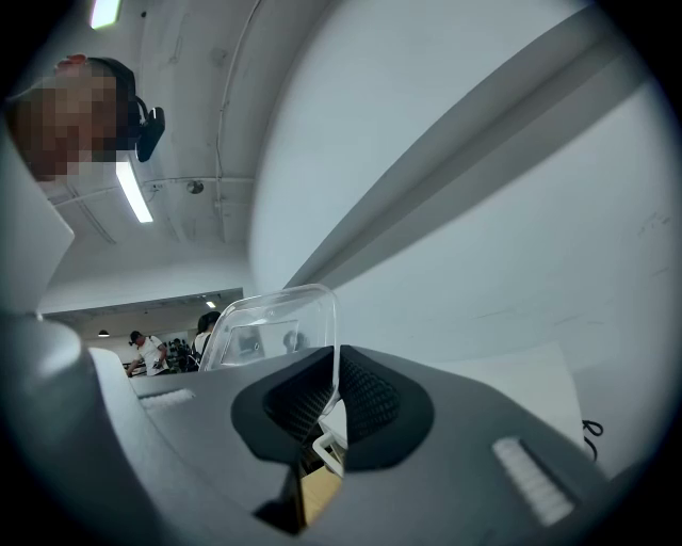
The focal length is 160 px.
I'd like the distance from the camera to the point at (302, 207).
about 0.79 m
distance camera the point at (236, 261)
about 2.87 m
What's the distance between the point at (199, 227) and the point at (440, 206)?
about 3.51 m
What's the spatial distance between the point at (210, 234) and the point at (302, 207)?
about 3.02 m
